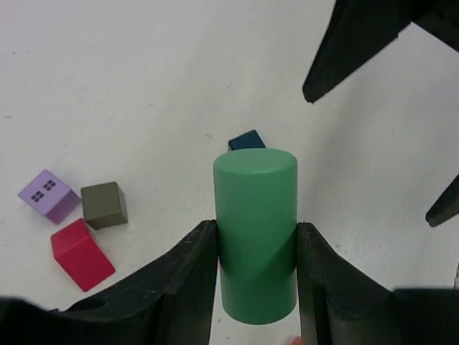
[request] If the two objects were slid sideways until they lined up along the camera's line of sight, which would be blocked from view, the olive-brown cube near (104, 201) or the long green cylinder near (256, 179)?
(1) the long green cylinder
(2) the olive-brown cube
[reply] 2
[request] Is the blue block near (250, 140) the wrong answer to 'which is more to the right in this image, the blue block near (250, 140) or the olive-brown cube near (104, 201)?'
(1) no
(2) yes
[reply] 1
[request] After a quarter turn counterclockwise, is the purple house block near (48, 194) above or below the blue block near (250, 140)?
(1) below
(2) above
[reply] 1
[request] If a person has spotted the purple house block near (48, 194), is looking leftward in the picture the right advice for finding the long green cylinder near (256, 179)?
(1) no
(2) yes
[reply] 1
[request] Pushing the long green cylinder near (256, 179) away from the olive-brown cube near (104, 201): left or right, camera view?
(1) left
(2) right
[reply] 2
